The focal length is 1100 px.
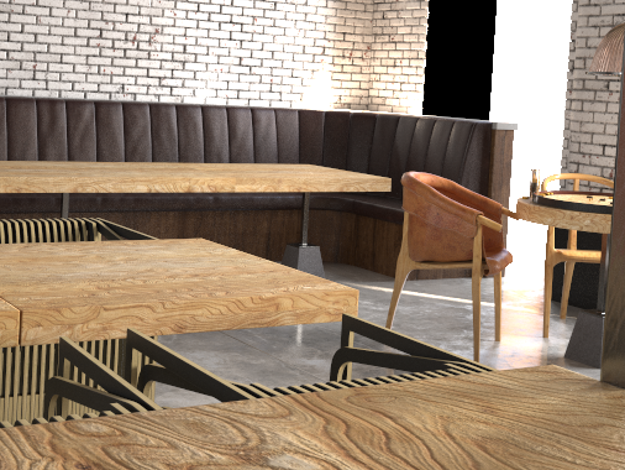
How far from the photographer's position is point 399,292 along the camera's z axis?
5962mm

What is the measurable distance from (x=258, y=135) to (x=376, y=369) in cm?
362

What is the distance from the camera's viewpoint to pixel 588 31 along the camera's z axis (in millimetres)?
7092

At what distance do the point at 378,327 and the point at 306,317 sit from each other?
0.29 m

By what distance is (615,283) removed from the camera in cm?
119

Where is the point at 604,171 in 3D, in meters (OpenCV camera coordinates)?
(1.86, -0.41, 7.03)

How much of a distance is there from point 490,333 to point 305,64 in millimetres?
3788

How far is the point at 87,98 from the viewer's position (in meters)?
8.19

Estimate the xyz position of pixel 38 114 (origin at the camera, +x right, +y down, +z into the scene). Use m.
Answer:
(-1.93, -0.85, 7.64)

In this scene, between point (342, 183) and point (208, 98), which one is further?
point (208, 98)

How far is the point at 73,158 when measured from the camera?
7.75 m

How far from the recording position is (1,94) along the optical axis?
25.7ft

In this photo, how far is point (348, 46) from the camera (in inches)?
376

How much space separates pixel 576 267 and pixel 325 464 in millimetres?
6560

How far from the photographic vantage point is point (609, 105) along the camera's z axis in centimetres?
698

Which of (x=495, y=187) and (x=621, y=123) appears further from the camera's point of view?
(x=495, y=187)

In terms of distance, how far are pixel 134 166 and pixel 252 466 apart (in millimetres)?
6229

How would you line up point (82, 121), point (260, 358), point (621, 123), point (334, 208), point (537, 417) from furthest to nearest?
1. point (334, 208)
2. point (82, 121)
3. point (260, 358)
4. point (621, 123)
5. point (537, 417)

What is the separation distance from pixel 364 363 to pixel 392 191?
5745 mm

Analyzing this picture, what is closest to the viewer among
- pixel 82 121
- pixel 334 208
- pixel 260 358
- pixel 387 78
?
pixel 260 358

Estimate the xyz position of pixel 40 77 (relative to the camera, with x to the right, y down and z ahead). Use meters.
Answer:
(-2.04, -1.18, 8.08)

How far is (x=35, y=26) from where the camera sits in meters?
7.99

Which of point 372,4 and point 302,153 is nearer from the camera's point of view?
point 302,153
